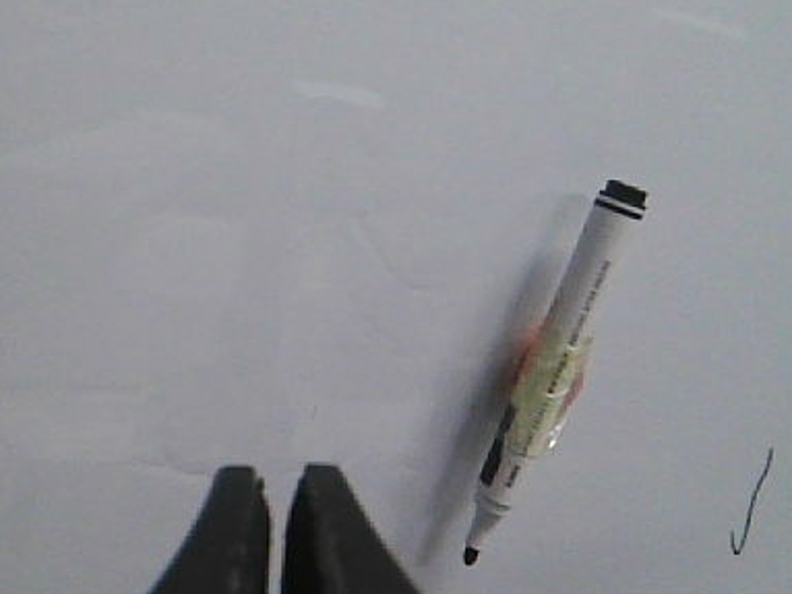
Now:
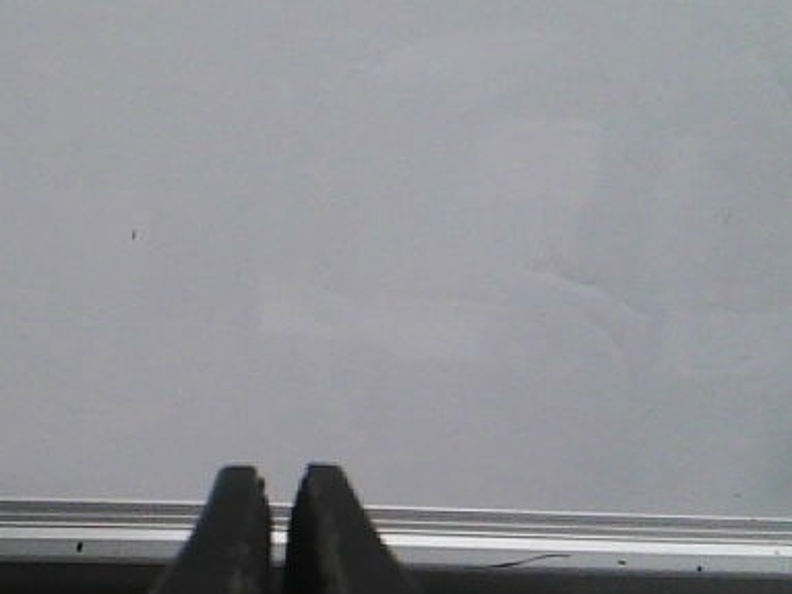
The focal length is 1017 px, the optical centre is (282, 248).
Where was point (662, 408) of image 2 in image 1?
hidden
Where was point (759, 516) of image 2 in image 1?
out of view
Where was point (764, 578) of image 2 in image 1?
out of view
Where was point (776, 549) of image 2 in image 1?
out of view
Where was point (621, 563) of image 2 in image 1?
out of view
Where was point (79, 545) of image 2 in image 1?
out of view
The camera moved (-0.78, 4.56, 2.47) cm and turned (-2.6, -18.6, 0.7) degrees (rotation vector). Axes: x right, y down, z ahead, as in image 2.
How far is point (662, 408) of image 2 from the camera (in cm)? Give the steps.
Match in image 1: hidden, so can't triangulate
Estimated depth: about 29.6 cm
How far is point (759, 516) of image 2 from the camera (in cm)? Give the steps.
Match in image 1: out of view, so can't triangulate
Estimated depth: about 31.2 cm
